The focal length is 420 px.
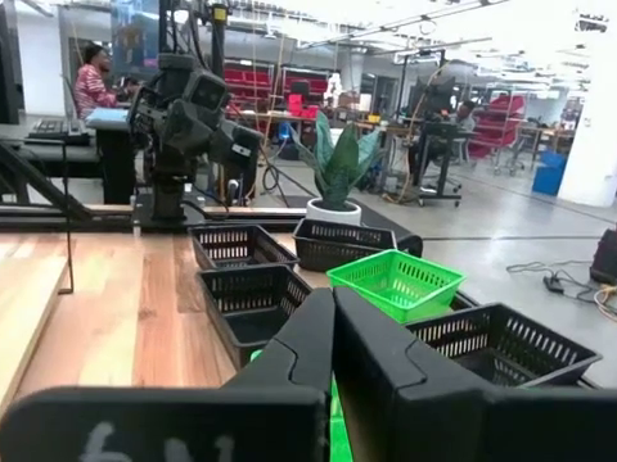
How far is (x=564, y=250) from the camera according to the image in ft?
10.399

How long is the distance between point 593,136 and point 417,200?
69.51 inches

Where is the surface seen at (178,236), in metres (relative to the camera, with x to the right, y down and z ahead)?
(-0.235, 0.010, 0.741)

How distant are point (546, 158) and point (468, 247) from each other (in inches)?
79.58

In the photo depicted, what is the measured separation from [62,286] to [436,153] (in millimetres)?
3505

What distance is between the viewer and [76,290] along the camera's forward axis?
52.3 centimetres

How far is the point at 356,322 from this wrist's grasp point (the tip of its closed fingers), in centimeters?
2.7

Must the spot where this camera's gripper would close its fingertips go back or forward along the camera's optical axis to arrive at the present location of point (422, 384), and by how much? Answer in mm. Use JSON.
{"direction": "back", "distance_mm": 50}

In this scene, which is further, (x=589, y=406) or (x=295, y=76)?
(x=295, y=76)

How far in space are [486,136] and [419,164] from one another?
3.778 ft

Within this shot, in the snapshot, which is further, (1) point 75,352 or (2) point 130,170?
(2) point 130,170

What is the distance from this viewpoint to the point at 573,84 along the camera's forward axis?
165.52 inches

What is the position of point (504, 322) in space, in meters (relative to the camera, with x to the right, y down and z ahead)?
(0.221, 0.104, 0.475)

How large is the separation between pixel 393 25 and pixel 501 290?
8.623 feet

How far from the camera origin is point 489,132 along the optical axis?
4282mm

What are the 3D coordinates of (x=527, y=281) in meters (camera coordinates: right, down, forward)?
(1.346, 0.312, 2.587)

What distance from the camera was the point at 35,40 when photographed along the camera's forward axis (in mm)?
3024

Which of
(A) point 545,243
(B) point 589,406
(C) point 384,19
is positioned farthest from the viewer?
(C) point 384,19

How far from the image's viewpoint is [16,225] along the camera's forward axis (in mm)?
678

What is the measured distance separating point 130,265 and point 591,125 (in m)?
4.518

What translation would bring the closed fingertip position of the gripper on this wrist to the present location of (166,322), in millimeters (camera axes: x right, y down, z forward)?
(-173, 88, 370)

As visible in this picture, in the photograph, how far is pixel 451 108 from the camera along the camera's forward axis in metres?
3.589

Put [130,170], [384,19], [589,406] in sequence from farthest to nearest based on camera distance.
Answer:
1. [384,19]
2. [130,170]
3. [589,406]

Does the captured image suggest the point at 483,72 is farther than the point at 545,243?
Yes

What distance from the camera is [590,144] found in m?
3.958

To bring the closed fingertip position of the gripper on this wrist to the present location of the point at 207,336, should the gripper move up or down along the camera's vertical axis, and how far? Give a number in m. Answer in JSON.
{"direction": "down", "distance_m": 0.100}

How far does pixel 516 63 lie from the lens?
13.511 ft
